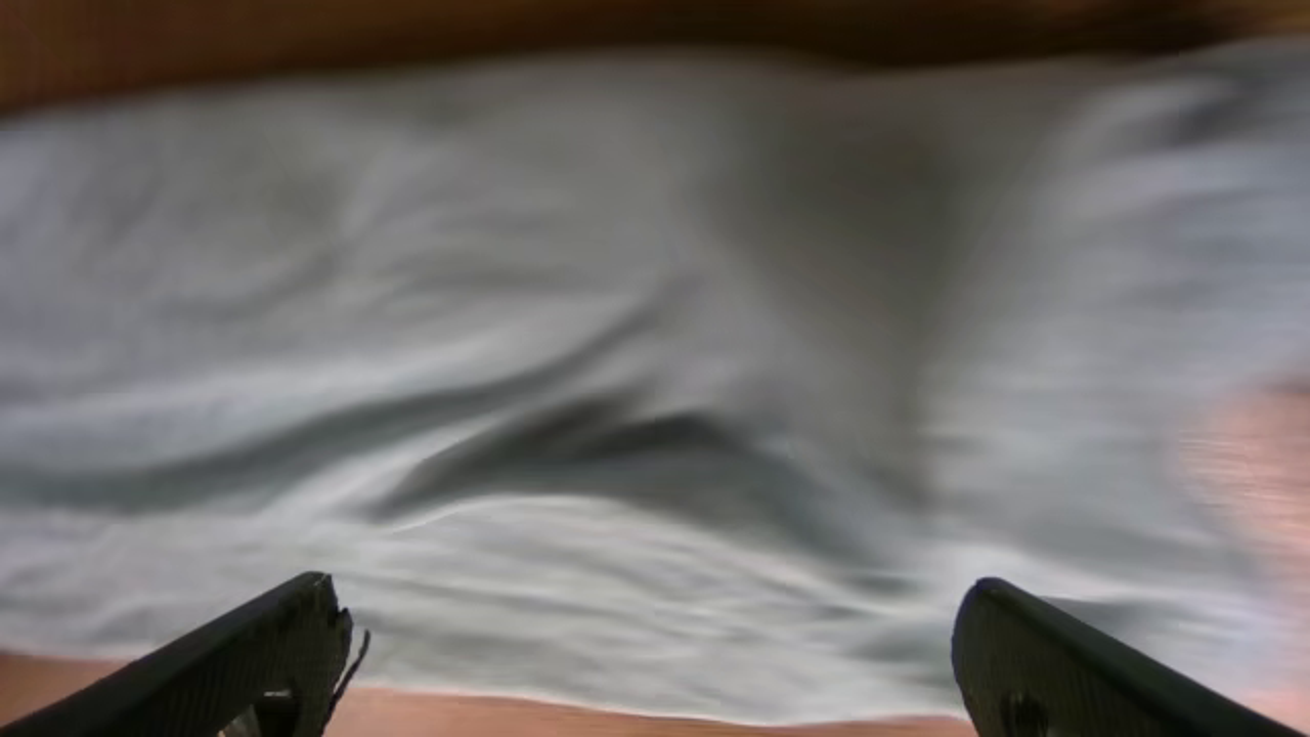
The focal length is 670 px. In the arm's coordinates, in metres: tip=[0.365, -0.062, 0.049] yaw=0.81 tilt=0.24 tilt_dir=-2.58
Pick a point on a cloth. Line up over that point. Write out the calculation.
Cloth: pixel (651, 351)
Spot straight below the gripper: (712, 428)
Offset right in the image ~ -0.014 m
Offset up in the image ~ 0.017 m
Image right, in the arm's axes = (cos(yaw), sin(yaw)) = (cos(0.81), sin(0.81)) = (0.689, 0.724)
Image up, in the arm's axes = (-sin(yaw), cos(yaw)) = (-0.724, 0.689)
Move = offset right * image right + offset up * image up = -0.014 * (0.689, 0.724) + 0.017 * (-0.724, 0.689) = (-0.022, 0.002) m
Goal = tip + move = (0.365, -0.062) + (-0.022, 0.002) = (0.343, -0.060) m
Distance to move = sqrt((-0.022)**2 + 0.002**2) = 0.022 m
Already lined up (within 0.02 m)? 0.022 >= 0.02, so no
